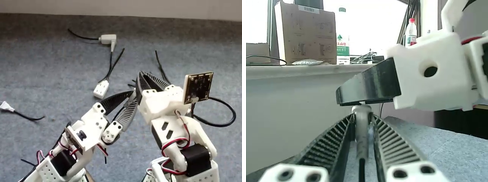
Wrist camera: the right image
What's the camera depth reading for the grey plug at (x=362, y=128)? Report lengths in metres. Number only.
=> 0.128
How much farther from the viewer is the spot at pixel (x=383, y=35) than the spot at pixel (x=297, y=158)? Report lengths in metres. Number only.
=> 1.019
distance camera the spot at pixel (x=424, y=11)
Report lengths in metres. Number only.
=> 1.151
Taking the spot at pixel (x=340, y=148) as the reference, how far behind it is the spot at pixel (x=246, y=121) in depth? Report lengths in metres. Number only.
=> 0.326
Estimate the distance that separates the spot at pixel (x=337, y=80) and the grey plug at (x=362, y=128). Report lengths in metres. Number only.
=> 0.480
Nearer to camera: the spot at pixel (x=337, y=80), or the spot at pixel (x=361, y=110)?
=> spot at pixel (x=361, y=110)
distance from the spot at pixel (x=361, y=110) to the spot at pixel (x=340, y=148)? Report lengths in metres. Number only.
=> 0.046
